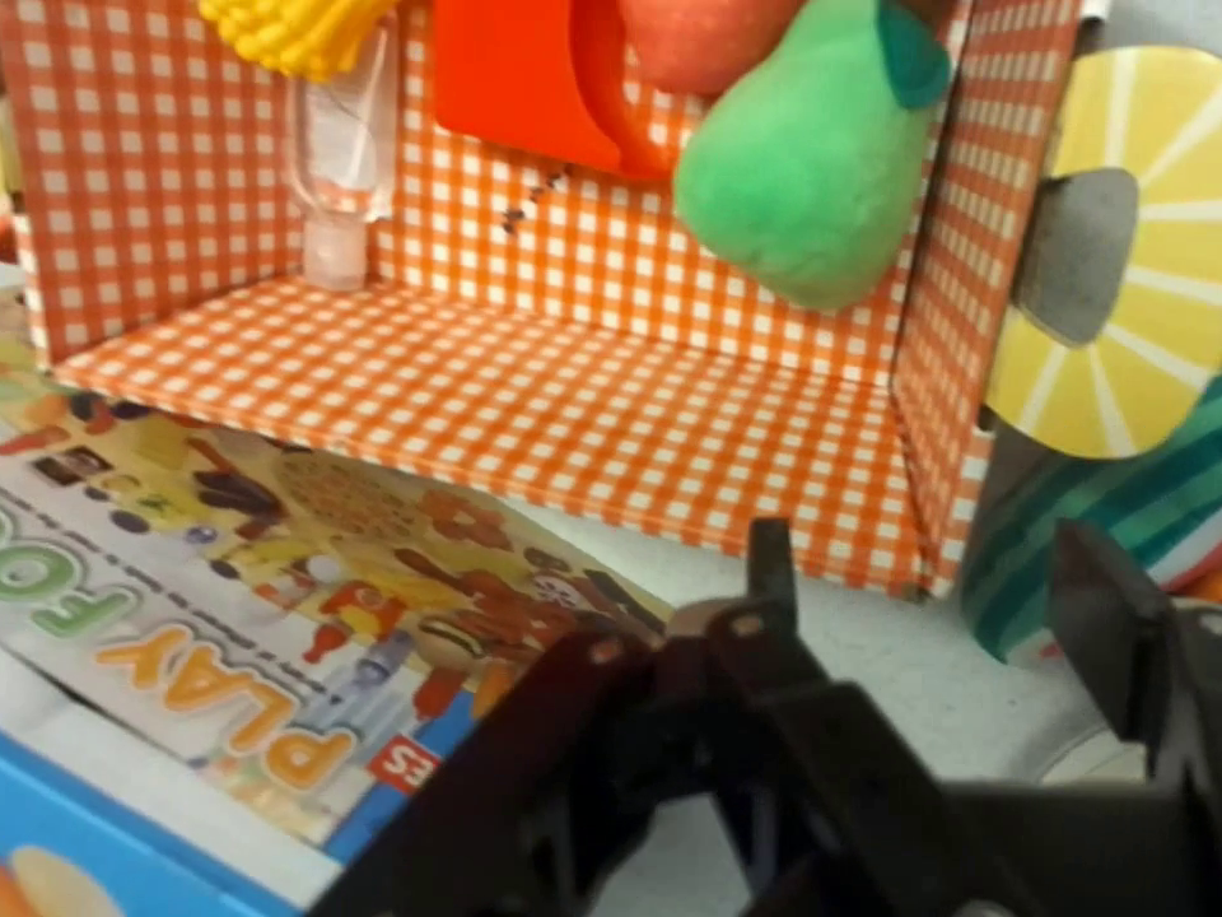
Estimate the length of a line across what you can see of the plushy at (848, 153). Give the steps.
Physical span ≈ 5.6 cm
Edges: (737, 81), (919, 200)
Span in the image = √((919 − 737)² + (200 − 81)²) = 217 px
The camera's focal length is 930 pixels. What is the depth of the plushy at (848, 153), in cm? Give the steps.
Depth = focal length × physical span ÷ span in the image = 930 × 5.6 ÷ 217 = 24.0 cm
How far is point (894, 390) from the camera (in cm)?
30.1
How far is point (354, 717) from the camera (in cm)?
25.3
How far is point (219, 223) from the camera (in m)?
0.300
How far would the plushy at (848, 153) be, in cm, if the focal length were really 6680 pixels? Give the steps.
Depth = focal length × physical span ÷ span in the image = 6680 × 5.6 ÷ 217 = 172.4 cm
